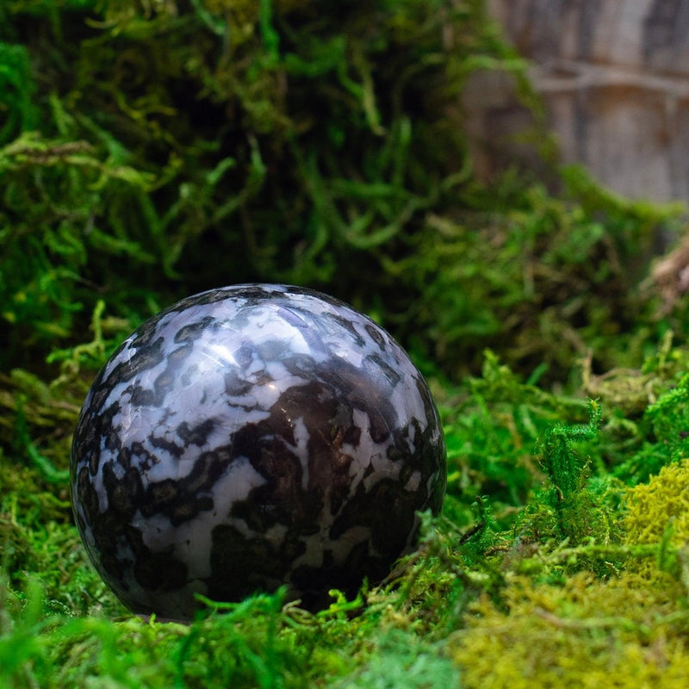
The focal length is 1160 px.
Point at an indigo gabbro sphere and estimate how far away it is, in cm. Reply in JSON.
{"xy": [254, 452], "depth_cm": 18.4}
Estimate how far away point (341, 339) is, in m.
0.198
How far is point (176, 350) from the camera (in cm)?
19.4
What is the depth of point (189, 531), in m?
0.185
